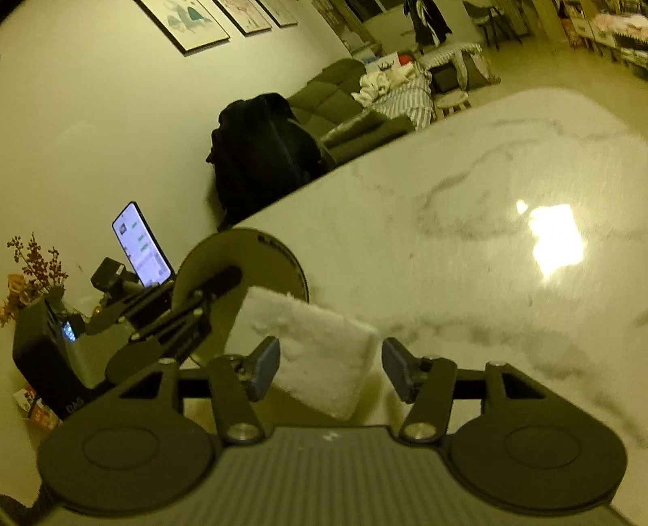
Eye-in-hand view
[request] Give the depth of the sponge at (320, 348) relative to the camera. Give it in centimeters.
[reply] ~15.4 cm
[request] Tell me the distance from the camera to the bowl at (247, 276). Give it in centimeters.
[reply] ~25.8 cm
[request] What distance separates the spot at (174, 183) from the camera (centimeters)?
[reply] ~112.5 cm
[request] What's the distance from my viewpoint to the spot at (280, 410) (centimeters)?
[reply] ~21.0 cm
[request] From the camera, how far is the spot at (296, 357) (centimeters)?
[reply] ~15.7 cm
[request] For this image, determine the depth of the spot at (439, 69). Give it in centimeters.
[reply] ~233.8 cm
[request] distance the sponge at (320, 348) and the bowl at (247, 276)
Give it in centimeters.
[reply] ~13.0 cm
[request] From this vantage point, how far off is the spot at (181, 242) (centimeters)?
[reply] ~110.8 cm
